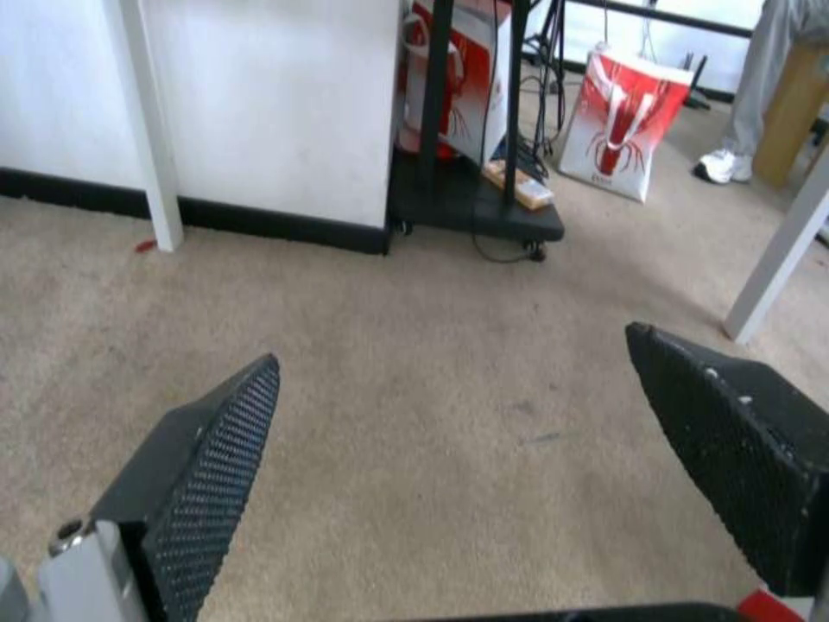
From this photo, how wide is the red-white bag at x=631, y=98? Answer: 0.27 m
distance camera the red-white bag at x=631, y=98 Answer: 1.24 m
